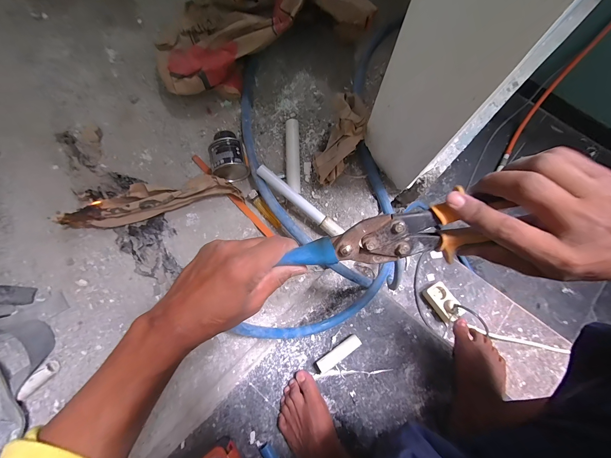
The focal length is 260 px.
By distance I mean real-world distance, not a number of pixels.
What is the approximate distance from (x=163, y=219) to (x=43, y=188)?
0.241 m

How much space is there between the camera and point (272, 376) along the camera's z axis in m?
0.538

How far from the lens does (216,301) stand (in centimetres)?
22.4

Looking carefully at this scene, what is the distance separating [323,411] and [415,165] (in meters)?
0.474

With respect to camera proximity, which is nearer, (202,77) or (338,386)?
(202,77)

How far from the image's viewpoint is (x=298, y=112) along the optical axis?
0.531 m

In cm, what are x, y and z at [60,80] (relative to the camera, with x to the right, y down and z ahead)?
(-52.5, -31.8, 55.3)

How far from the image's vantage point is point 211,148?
1.474ft

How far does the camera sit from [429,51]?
0.907 feet

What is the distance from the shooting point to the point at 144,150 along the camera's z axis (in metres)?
0.514

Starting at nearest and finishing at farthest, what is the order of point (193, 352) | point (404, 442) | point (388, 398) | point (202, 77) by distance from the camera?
point (404, 442) → point (193, 352) → point (202, 77) → point (388, 398)

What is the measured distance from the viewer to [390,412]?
525 millimetres

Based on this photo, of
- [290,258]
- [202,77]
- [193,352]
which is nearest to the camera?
[290,258]

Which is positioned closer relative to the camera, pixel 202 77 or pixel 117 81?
pixel 202 77

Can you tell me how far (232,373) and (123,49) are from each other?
2.433 feet

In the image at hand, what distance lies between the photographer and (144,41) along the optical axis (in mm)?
577

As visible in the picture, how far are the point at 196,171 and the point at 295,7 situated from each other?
330 mm

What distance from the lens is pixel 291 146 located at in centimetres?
49.0

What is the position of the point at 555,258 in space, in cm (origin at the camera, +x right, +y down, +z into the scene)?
(18.7, 2.2, 19.3)

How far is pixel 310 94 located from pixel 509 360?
898 millimetres

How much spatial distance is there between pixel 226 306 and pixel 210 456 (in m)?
0.372

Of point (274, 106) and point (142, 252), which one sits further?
point (274, 106)

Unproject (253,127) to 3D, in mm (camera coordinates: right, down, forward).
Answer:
(-105, -205, 520)
